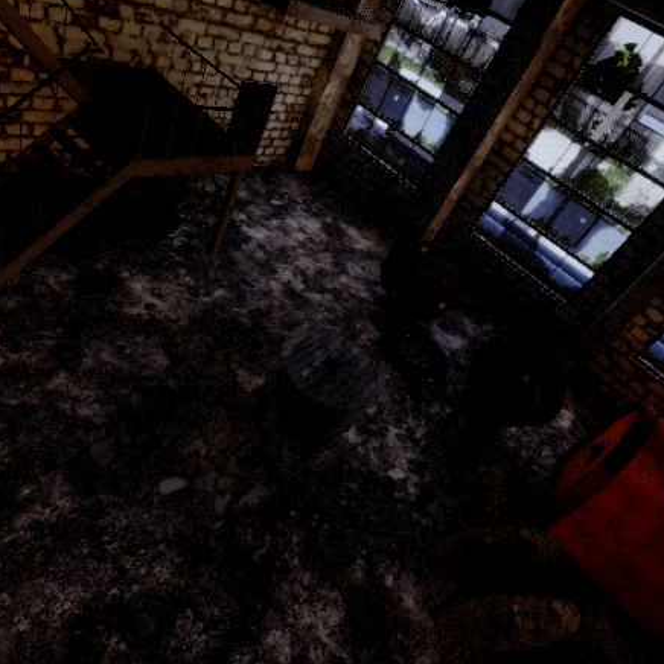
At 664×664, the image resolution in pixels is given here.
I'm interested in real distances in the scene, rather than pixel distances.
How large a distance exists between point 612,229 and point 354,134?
16959 millimetres

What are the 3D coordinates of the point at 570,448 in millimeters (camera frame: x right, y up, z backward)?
(4399, -2117, -9118)

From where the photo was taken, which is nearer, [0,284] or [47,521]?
[47,521]

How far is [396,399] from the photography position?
8.57 metres

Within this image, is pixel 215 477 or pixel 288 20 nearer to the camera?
pixel 215 477

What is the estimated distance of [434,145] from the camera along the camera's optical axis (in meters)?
21.9

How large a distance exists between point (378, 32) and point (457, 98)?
28226 mm

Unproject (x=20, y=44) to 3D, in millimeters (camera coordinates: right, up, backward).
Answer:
(-4721, 4367, -7148)

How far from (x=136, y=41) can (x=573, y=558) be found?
435 inches

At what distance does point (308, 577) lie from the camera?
19.0 feet

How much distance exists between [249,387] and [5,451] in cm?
307

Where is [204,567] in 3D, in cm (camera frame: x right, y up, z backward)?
(-136, -250, -542)

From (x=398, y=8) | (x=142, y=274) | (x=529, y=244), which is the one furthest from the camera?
(x=529, y=244)

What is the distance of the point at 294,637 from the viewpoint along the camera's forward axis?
5316mm

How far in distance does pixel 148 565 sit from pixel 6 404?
253 centimetres

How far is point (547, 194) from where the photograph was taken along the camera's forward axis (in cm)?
2529

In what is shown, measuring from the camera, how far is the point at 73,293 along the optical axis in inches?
288

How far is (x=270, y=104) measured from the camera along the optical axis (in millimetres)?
11716

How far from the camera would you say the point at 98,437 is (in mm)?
5882

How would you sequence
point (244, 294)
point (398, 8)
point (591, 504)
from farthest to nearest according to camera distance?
point (398, 8), point (244, 294), point (591, 504)

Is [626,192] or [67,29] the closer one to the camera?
[67,29]

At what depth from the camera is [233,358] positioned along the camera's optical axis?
7.68m

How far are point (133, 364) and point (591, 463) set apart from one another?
22.7 ft
